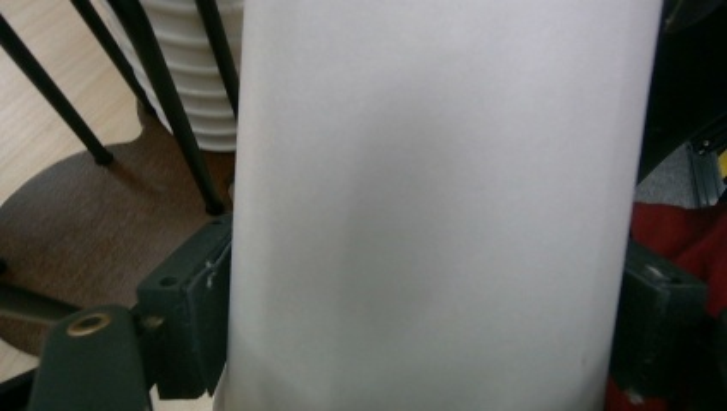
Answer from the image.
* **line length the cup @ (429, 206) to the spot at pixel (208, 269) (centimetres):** 4.4
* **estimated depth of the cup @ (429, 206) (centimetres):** 5.3
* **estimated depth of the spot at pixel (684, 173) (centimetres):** 115.2
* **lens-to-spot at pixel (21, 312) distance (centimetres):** 9.1
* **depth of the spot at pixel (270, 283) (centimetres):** 6.1
